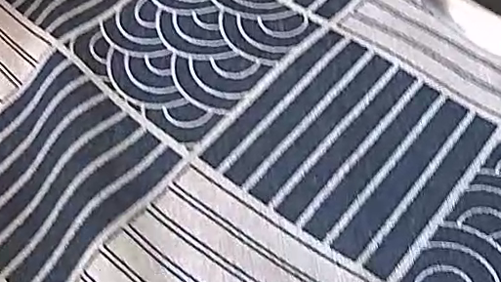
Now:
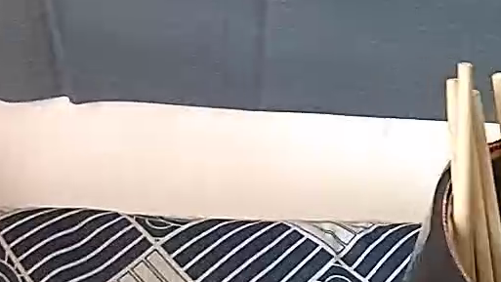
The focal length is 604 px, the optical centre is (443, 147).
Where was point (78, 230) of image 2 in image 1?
out of view
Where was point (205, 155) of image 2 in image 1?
out of view
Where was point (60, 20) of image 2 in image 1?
out of view
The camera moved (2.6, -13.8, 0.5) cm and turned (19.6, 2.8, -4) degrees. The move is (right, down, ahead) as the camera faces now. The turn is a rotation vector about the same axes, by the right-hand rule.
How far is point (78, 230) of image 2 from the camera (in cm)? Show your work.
Same point in image 1: out of view, so can't triangulate
Depth ~ 30.3 cm
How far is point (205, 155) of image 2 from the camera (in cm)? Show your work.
Same point in image 1: out of view, so can't triangulate
Depth ~ 39.9 cm
